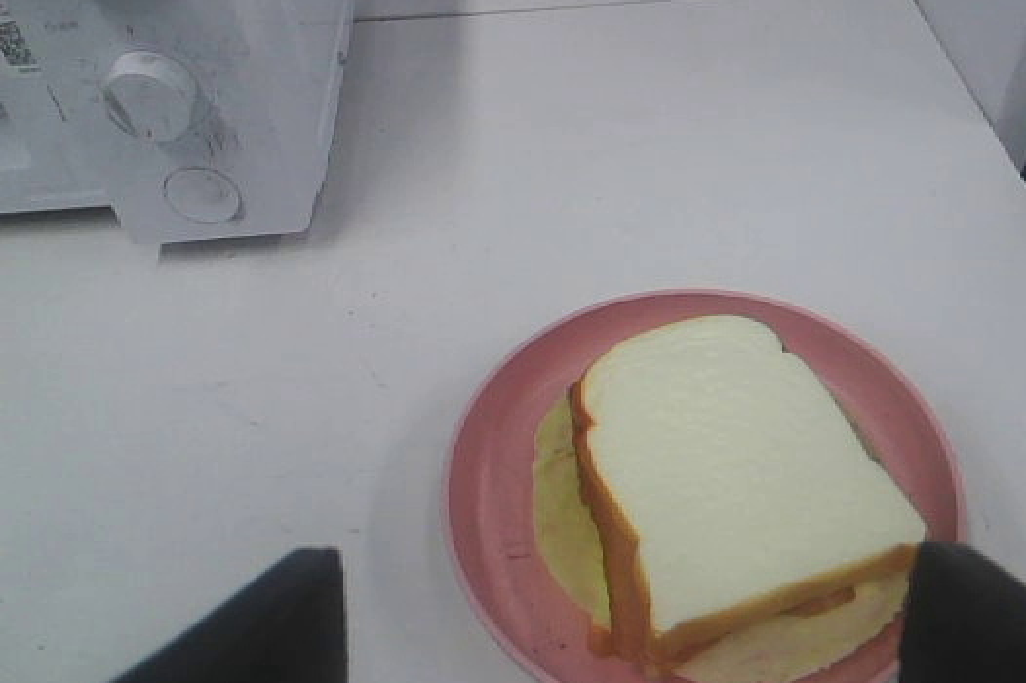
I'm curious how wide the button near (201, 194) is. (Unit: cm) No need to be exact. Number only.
4
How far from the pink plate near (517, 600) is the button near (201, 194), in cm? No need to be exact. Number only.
27
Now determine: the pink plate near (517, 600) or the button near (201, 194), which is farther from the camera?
button
